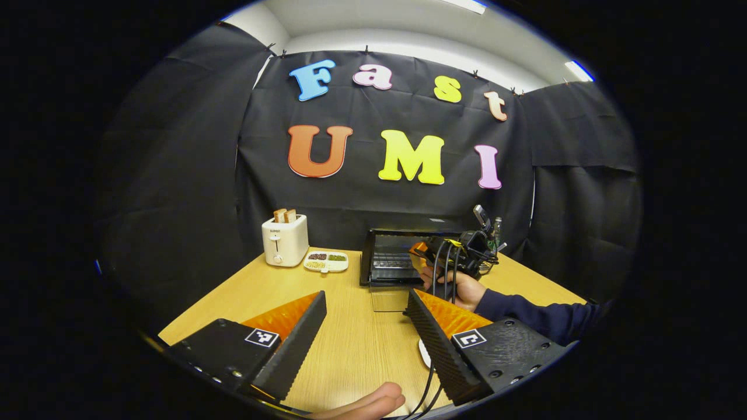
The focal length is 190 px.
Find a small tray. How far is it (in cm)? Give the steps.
Location: (317, 261)
Edge pixels: (304, 260), (348, 263)
Span in the image = sqrt((348 - 304)^2 + (263 - 260)^2) = 44 px
True span ≈ 15.1 cm
Distance = focal length * true span / span in the image = 190 * 15.1 / 44 = 65.2 cm
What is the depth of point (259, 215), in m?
0.792
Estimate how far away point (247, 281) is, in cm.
41.5
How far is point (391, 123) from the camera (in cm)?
84.2
